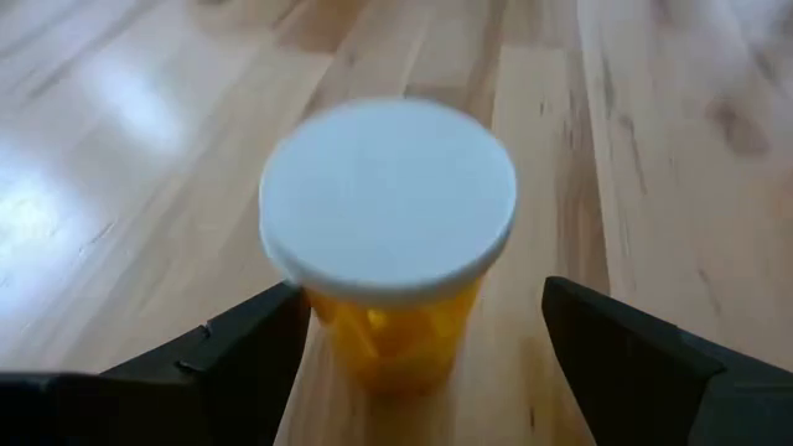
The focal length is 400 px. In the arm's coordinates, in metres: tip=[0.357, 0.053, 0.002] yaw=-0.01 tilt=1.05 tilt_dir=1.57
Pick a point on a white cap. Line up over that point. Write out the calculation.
White cap: at (387, 197)
Where the gripper would land: (436, 296)
Error right in the image: about -0.011 m
Error up in the image: about -0.009 m (measured in the arm's xy plane; from this camera angle, the point appears above the landing spot)
Image right, in the arm's axes = (cos(yaw), sin(yaw)) = (cos(-0.01), sin(-0.01)) = (1.000, -0.010)
Image up, in the arm's axes = (-sin(yaw), cos(yaw)) = (0.010, 1.000)
Move = error right * image right + error up * image up = -0.011 * (1.000, -0.010) + (-0.009) * (0.010, 1.000) = (-0.011, -0.009) m
Goal = tip + move = (0.357, 0.053) + (-0.011, -0.009) = (0.346, 0.044) m
Distance to move = sqrt((-0.011)^2 + (-0.009)^2) = 0.014 m
Lined up before moving (within 0.02 m)? 0.014 < 0.02, so yes
